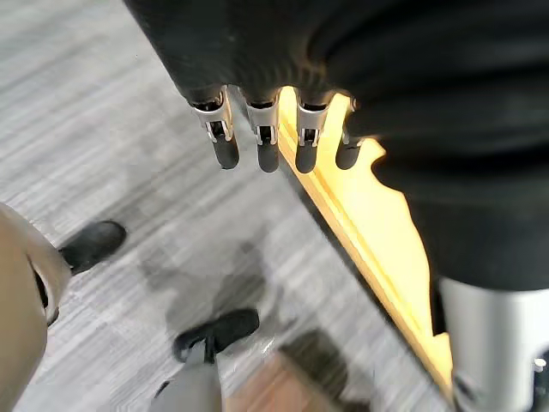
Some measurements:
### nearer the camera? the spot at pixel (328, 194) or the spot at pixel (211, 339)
The spot at pixel (328, 194) is closest.

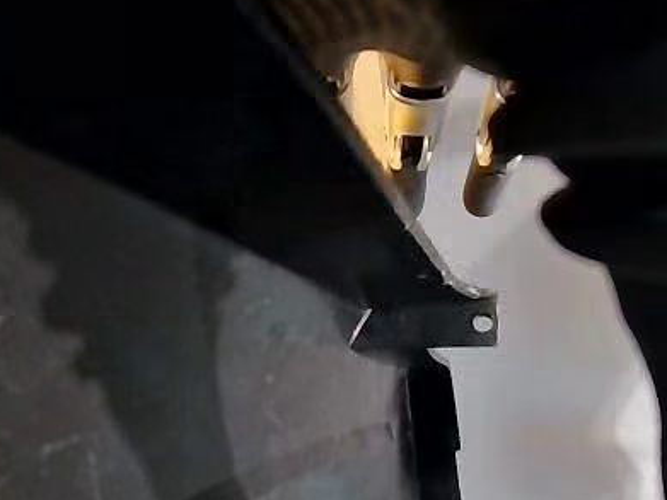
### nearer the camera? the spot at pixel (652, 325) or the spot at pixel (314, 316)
The spot at pixel (652, 325) is closest.

